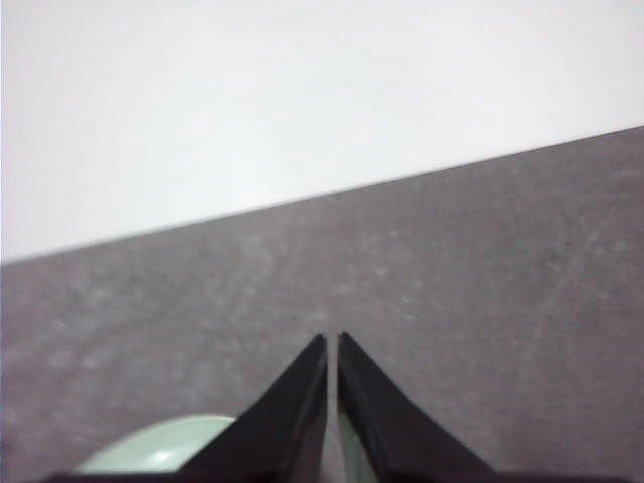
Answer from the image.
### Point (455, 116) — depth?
Around 68.9 cm.

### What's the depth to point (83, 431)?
Around 39.5 cm.

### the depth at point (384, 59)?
Around 66.3 cm.

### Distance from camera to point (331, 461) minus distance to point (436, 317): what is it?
Around -10.5 cm.

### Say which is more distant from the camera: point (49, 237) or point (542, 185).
Point (49, 237).

